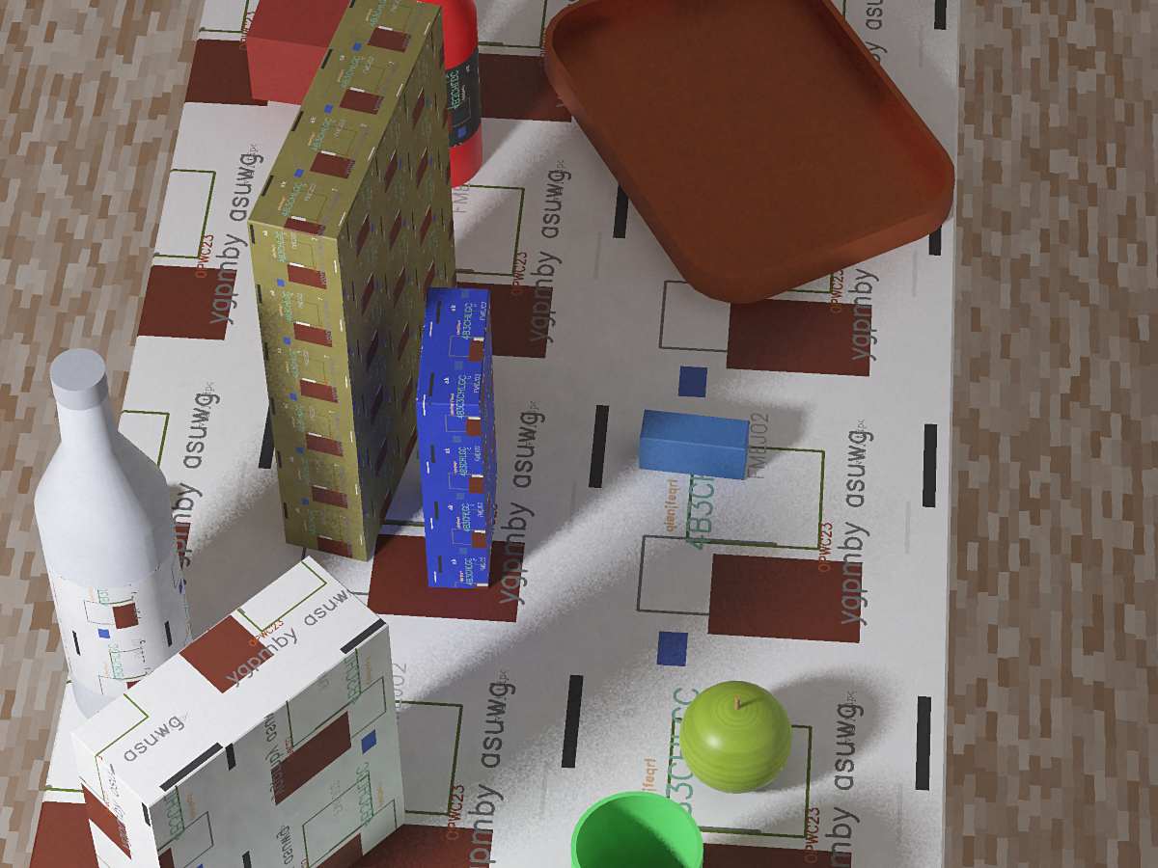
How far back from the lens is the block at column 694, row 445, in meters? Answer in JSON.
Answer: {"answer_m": 2.24}
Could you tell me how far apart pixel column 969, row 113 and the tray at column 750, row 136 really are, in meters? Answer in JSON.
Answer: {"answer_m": 1.20}
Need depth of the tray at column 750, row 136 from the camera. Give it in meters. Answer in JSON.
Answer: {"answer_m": 2.44}
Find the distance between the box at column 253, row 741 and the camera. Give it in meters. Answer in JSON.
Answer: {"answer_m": 1.91}
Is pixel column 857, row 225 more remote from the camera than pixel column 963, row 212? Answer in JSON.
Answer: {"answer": false}
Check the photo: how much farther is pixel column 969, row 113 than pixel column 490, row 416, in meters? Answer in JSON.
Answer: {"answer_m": 1.43}
